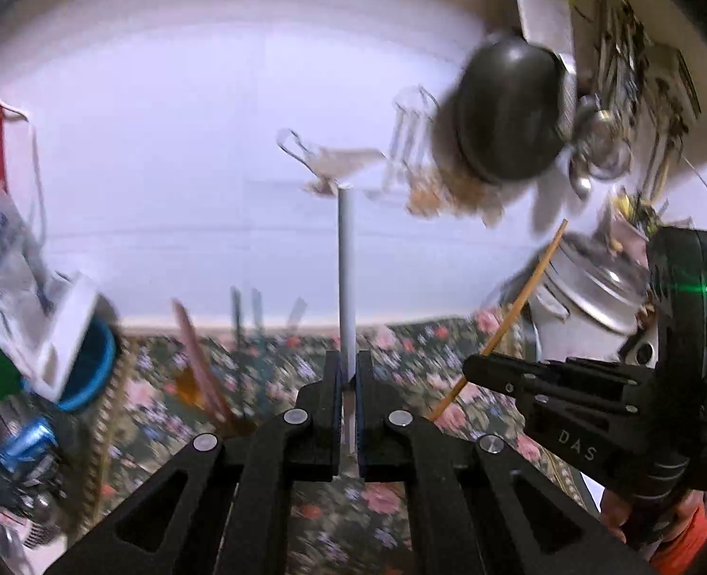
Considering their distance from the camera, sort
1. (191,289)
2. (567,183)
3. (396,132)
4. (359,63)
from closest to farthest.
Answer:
1. (359,63)
2. (396,132)
3. (191,289)
4. (567,183)

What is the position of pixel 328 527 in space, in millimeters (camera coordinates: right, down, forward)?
(-28, 274, 251)

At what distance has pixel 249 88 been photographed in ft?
0.84

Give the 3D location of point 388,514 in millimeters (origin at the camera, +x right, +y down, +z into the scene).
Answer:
(44, 274, 275)

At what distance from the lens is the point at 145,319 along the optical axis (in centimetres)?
38.8

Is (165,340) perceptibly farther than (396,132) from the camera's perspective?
Yes

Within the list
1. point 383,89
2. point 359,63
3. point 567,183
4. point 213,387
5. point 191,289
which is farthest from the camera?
point 567,183

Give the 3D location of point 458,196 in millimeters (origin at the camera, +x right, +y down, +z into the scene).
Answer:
(160, -138, 411)

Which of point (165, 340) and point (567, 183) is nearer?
point (165, 340)

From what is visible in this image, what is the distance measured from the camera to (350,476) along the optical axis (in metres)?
0.31

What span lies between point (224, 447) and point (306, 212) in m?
0.34

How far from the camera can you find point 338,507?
27.6 cm

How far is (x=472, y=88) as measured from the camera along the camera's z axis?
0.26 metres

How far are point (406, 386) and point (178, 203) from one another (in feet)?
1.41

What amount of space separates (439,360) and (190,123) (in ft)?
1.74

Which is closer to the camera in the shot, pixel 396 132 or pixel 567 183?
pixel 396 132

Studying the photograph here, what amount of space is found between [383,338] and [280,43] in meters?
0.47

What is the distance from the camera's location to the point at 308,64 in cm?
25.6

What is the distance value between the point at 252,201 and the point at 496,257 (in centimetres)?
43.7

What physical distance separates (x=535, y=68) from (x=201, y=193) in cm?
43.9

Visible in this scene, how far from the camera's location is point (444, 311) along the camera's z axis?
558mm

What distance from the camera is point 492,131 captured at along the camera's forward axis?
0.29m

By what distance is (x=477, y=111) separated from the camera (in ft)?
0.90
